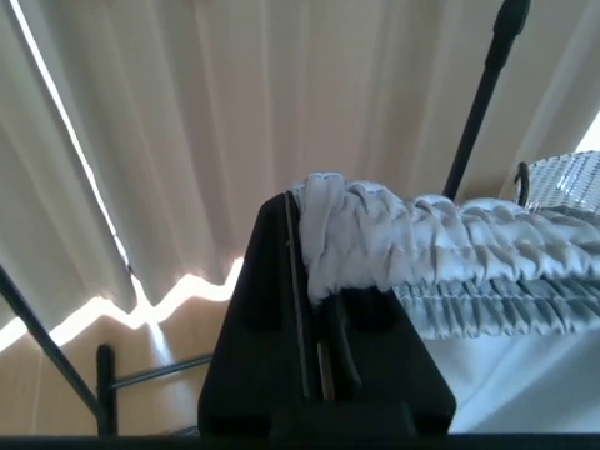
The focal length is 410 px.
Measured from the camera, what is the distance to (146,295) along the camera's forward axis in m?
1.104

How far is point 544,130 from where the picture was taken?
1.209 meters

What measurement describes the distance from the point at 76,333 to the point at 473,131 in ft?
3.508

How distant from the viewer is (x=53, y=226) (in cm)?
91.0

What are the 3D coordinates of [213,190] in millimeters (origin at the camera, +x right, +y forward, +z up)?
(-206, 962, 83)

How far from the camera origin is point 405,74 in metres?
0.936

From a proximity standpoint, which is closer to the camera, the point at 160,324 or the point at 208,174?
the point at 208,174

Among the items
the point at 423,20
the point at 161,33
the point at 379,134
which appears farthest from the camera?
the point at 379,134

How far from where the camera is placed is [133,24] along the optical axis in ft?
2.208

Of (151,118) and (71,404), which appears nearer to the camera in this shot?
(151,118)

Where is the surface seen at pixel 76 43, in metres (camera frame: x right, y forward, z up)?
(-0.373, 0.660, 0.305)

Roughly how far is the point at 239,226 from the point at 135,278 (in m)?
0.305

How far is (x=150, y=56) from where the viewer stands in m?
0.712

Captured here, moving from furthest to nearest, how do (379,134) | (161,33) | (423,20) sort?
(379,134) → (423,20) → (161,33)

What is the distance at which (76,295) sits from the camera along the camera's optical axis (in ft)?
3.495

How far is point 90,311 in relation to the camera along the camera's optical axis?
1.106 metres

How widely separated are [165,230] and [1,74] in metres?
0.474

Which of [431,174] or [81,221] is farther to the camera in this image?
[431,174]

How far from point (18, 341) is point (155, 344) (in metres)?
0.378

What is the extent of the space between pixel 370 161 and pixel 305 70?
0.318 m

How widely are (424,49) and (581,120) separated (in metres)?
0.634

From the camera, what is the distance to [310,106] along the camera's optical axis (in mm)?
912

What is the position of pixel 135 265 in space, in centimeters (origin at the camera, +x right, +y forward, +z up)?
(-41.9, 102.3, -10.3)
